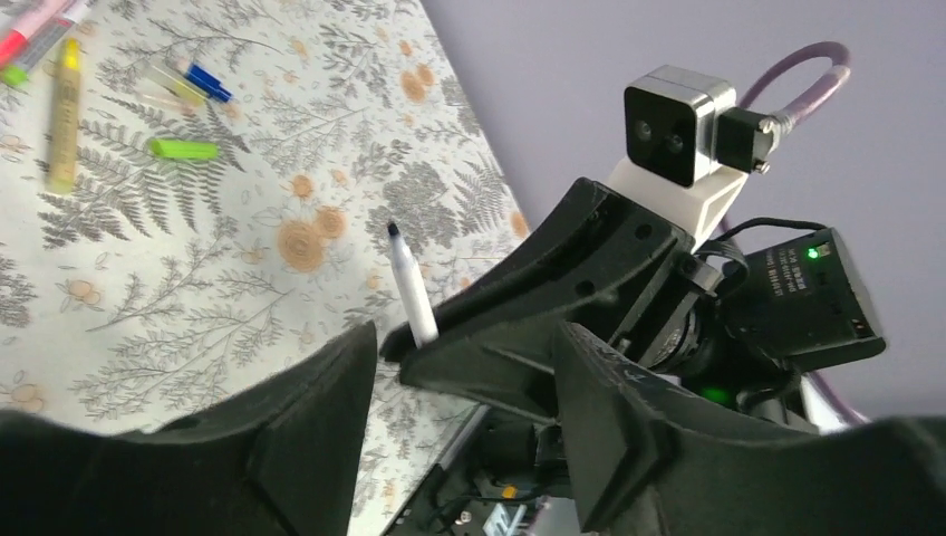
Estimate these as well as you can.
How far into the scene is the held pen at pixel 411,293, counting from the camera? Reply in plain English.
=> It's about 16.9 centimetres away.
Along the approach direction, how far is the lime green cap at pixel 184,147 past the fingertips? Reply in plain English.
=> Approximately 20.1 centimetres.
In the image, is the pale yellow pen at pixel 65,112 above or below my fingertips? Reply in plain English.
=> The pale yellow pen at pixel 65,112 appears above the fingertips in the image.
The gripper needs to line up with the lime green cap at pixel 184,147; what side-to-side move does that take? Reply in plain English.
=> I'd say 20.3 centimetres left.
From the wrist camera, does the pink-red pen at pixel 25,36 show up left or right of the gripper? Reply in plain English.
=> The answer is left.
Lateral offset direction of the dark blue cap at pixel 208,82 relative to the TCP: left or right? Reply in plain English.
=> The answer is left.
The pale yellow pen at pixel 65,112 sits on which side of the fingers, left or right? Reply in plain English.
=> Left, as far as I can tell.
